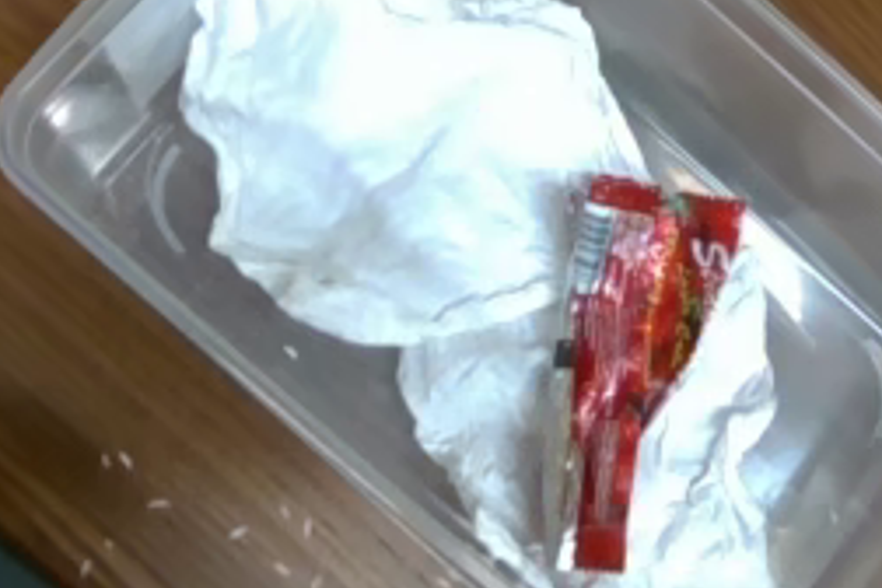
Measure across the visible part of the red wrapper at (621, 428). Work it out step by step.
Physical span ≈ 13.2 cm
Endpoints: (596, 567), (664, 192)
Span in the image = sqrt((664 - 596)^2 + (567 - 192)^2) = 381 px
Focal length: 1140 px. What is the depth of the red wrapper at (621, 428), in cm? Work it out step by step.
Distance = focal length * physical span / span in the image = 1140 * 13.2 / 381 = 39.5 cm
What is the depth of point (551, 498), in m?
0.379
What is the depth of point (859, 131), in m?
0.362
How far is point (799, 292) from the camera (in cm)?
45.0
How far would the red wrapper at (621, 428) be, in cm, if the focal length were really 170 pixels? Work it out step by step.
Distance = focal length * physical span / span in the image = 170 * 13.2 / 381 = 5.9 cm
